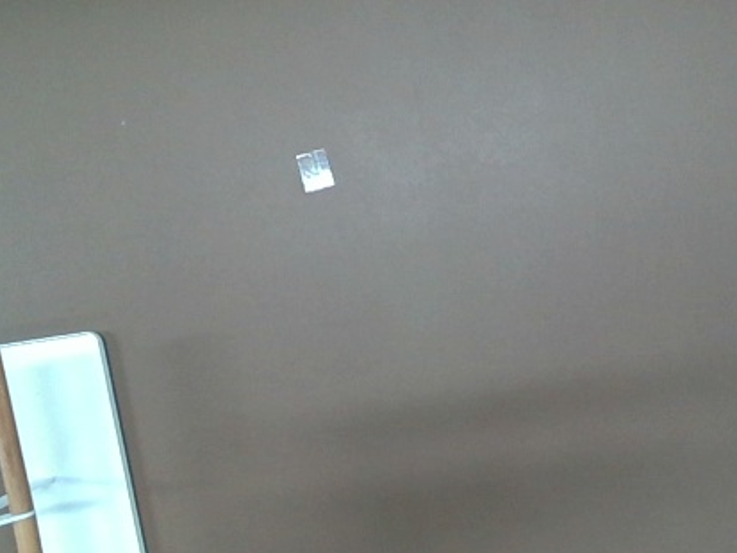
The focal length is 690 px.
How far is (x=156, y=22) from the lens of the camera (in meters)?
0.584

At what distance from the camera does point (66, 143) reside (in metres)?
0.597

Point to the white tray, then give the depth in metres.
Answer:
(63, 475), 0.605 metres

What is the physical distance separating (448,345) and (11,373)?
372mm

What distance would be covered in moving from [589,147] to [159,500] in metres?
0.466

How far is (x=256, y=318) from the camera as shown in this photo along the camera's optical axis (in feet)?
1.912

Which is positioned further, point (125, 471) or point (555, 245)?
point (125, 471)

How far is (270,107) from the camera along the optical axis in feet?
1.886

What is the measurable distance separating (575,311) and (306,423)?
0.794 ft

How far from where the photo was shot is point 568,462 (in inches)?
21.82

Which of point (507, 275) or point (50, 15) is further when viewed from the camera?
point (50, 15)

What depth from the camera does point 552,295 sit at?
1.810 feet

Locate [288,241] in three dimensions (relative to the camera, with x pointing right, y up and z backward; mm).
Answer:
(-65, 28, -577)

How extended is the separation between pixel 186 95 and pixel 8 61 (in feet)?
0.497

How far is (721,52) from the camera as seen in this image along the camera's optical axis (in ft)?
1.737

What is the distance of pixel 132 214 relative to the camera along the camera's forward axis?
59.3 cm

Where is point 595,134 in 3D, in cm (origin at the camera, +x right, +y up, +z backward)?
(18.0, 11.2, -54.3)

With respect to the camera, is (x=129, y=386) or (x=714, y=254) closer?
(x=714, y=254)
